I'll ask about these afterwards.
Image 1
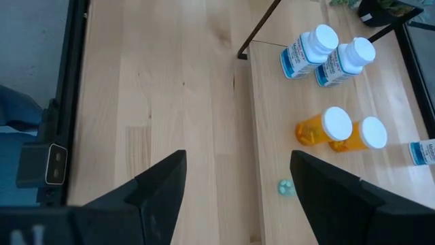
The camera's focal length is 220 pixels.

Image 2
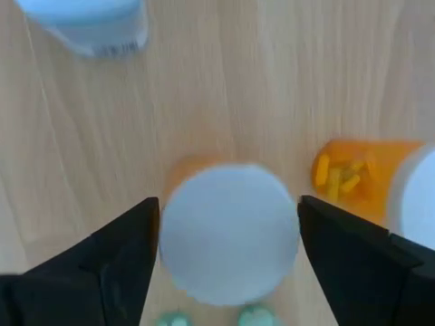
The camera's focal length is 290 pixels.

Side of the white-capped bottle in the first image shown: right.
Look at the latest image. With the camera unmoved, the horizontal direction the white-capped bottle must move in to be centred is right.
